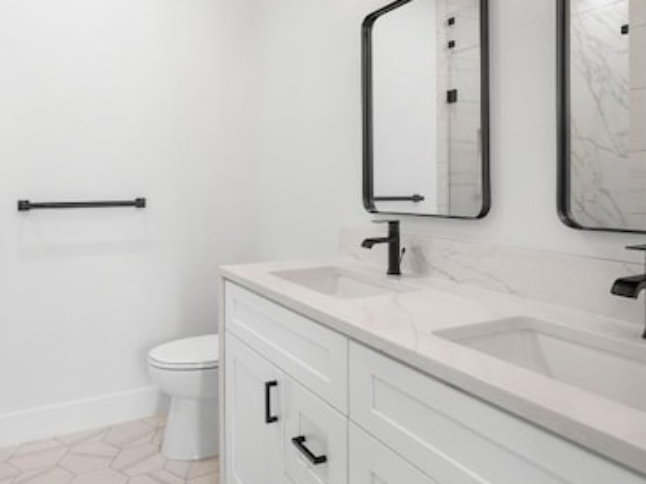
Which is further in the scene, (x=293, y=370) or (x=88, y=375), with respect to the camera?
(x=88, y=375)

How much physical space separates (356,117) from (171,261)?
119 centimetres

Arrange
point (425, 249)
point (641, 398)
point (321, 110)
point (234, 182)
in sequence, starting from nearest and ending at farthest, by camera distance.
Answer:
point (641, 398) < point (425, 249) < point (321, 110) < point (234, 182)

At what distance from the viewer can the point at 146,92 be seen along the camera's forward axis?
7.90 ft

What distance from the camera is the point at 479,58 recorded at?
1512 mm

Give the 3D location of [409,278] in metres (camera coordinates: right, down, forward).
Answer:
(0.26, 0.11, 1.71)

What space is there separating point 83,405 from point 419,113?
1950 mm

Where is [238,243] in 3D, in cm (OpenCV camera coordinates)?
(-46, 0, 276)

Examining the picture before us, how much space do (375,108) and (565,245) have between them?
84 centimetres

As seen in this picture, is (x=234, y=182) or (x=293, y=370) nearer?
(x=293, y=370)

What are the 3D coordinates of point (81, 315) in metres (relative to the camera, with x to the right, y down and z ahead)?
(-1.12, 0.34, 2.35)

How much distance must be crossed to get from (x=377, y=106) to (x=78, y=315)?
5.35 feet

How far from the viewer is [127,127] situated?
2375 millimetres

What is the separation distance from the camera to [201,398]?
7.08 feet

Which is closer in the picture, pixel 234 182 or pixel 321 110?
pixel 321 110

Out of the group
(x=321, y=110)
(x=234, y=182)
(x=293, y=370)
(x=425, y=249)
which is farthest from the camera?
(x=234, y=182)

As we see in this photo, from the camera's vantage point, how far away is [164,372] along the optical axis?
6.92 feet

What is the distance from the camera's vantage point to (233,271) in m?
1.74

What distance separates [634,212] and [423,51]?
0.81 metres

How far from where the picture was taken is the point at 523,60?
4.61 ft

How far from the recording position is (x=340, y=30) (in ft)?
6.76

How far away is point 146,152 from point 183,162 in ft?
0.64

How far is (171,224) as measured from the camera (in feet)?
8.34
